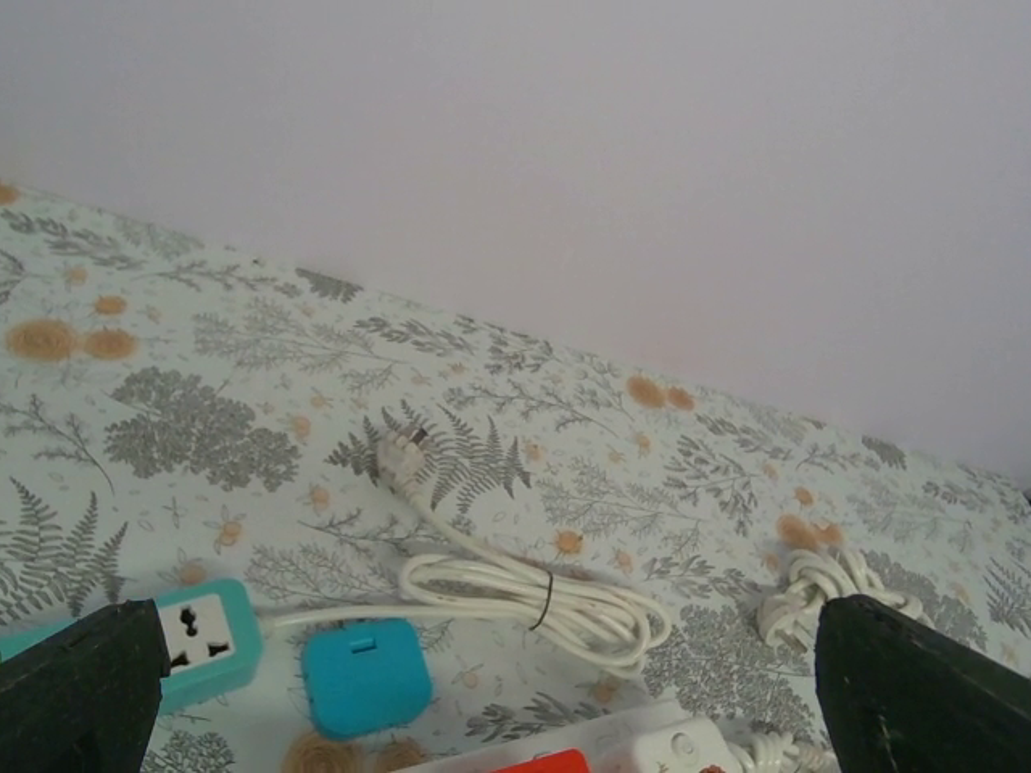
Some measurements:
Is the blue cube adapter more than 3.7 centimetres wide? Answer yes or no. -> yes
In which horizontal direction must the teal power strip be translated to be centred in the frame? -> right
Camera directions only: what left/right, up/down and forward/back move takes the blue cube adapter located at (x=366, y=677) to the teal power strip located at (x=221, y=669)? No need to be exact. -> left by 7 centimetres, up by 2 centimetres, back by 4 centimetres
